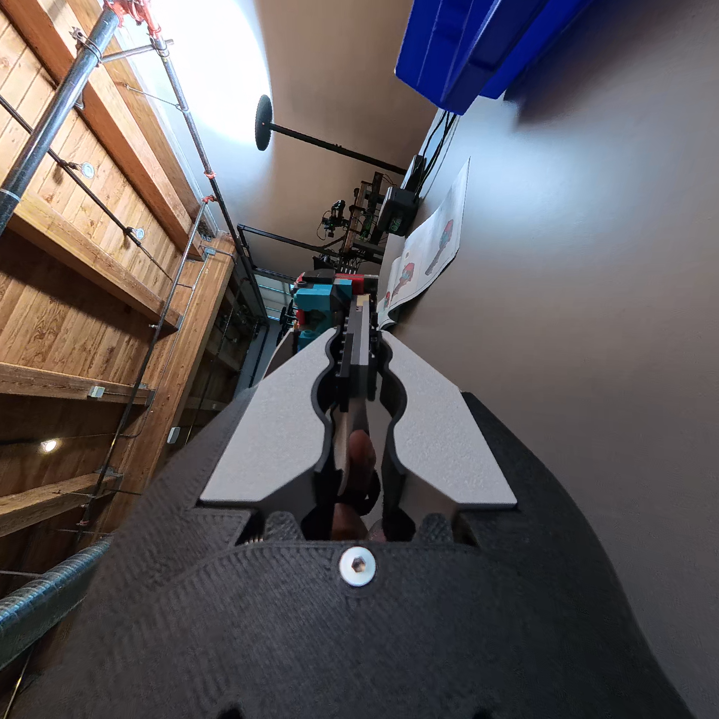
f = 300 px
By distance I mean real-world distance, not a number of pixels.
Query: Measure how far the spot at column 628, row 378 and the spot at column 139, row 33 are from each other.
Result: 4.00 metres
Query: What's the depth of the spot at column 628, row 378 in this frame?
Result: The spot at column 628, row 378 sits about 0.11 metres away.
Query: What margin of depth does the spot at column 139, row 33 have over the spot at column 581, row 78?
Result: Around 2.27 metres, I think.
Query: What's the 3D distance the spot at column 363, row 29 to the spot at column 409, row 134?
Result: Approximately 0.82 metres.
Query: How far is the spot at column 37, row 273 to the spot at column 581, row 78?
Result: Just about 3.89 metres.
Query: Between the spot at column 363, row 29 and the spot at column 37, row 273, what's closest to the camera?
Result: It looks like the spot at column 363, row 29 is nearer.
